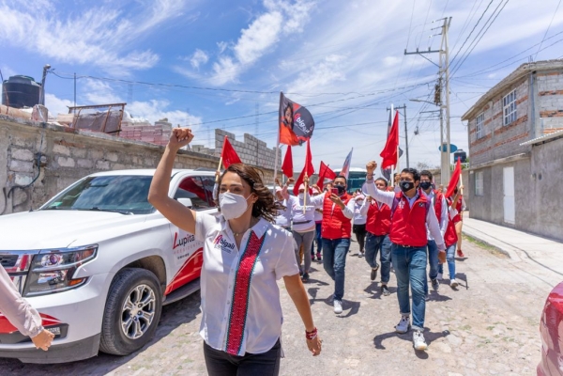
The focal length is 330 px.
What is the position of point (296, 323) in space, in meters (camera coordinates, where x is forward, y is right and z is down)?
(4.23, 0.20, 1.74)

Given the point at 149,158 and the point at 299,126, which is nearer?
the point at 299,126

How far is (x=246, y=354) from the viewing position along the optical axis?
5.68 feet

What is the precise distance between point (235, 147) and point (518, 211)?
12032mm

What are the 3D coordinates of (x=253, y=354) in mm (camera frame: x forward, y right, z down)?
(1720, -144, 869)

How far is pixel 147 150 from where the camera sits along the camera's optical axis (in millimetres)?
9281

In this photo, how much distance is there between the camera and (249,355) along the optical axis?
1.72m

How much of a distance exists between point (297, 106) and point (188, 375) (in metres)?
5.10

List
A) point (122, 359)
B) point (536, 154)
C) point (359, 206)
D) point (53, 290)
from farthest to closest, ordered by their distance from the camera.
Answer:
point (536, 154) → point (359, 206) → point (122, 359) → point (53, 290)

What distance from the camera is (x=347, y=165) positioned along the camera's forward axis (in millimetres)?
5848

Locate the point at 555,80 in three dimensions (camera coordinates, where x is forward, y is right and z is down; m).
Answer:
(11.75, 9.75, -3.83)

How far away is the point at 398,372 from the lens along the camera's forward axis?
3125 millimetres

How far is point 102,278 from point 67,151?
206 inches

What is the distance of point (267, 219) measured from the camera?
6.76 ft

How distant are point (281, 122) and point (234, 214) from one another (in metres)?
4.60

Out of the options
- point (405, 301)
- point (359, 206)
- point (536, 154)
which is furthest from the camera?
point (536, 154)

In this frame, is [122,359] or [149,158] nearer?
[122,359]

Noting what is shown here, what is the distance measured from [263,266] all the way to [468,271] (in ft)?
21.9

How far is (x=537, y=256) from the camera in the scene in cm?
805

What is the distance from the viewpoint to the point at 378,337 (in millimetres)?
3855

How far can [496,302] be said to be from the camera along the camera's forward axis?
5031 millimetres

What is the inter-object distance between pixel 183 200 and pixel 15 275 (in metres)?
1.72

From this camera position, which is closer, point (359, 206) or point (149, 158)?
point (359, 206)
